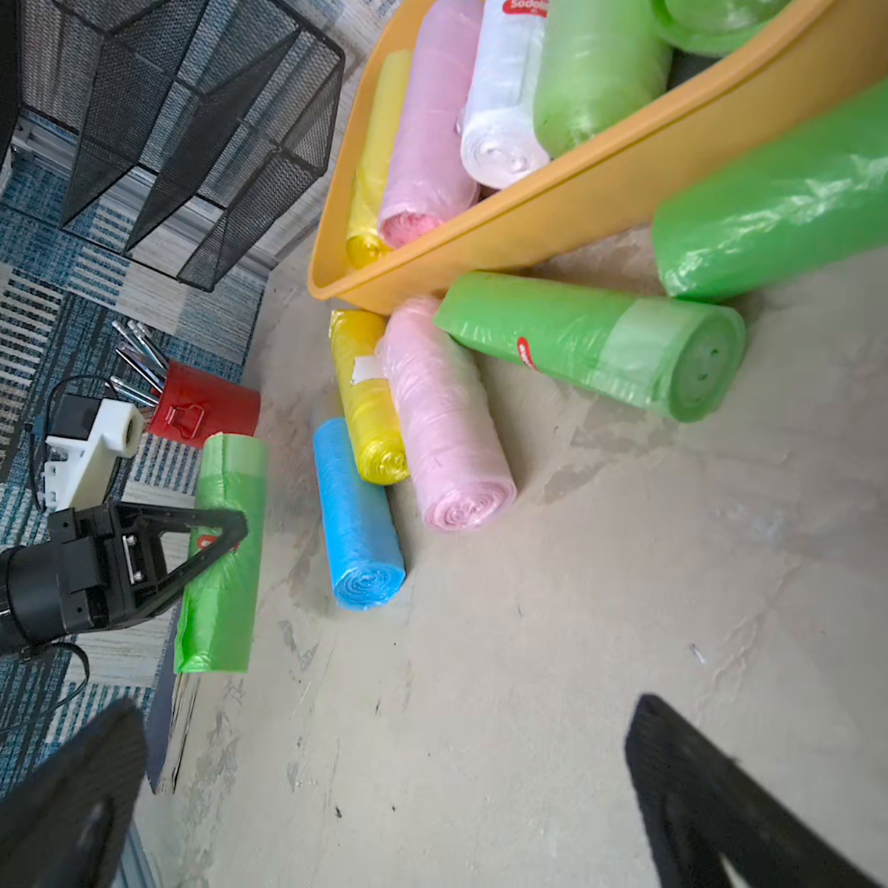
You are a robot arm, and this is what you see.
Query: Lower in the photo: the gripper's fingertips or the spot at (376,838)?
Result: In the photo, the spot at (376,838) appears lower than the gripper's fingertips.
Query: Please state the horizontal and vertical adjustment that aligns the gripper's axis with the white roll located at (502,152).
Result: Move the gripper 5.5cm to the right and 9.6cm up.
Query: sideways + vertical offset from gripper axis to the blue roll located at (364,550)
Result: The sideways and vertical offset from the gripper's axis to the blue roll located at (364,550) is 1.3cm to the left and 10.8cm down.
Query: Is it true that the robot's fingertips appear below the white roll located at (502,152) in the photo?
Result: Yes.
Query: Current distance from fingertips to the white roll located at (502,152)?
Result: Around 23.7cm to the white roll located at (502,152).
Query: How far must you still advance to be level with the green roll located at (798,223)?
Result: About 11.3cm.
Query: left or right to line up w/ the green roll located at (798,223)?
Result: Hmm, right.
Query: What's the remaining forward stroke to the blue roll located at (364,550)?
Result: The blue roll located at (364,550) is 18.7cm ahead.
